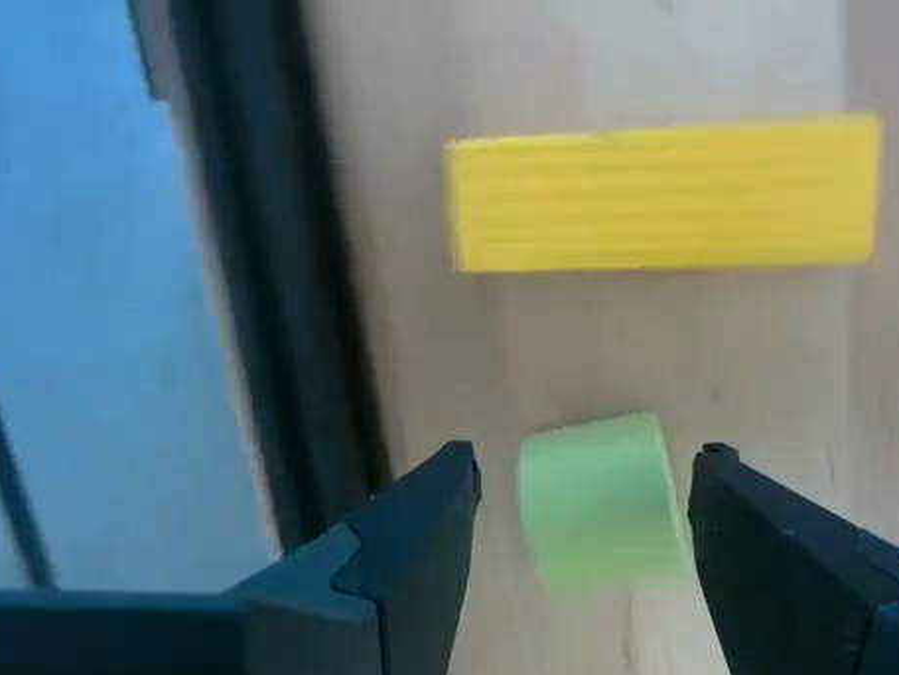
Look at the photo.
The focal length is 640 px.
> What's the approach-axis offset to the yellow block at [661, 190] from the fingertips? A rough figure will do.
0.02 meters
> Before grasping the yellow block at [661, 190], should you move the gripper right? Write 1 for yes and 0 for no.
1
> Find the gripper-frame vertical offset from the pointing axis to the yellow block at [661, 190]. A rough figure will do.
0.05 meters up
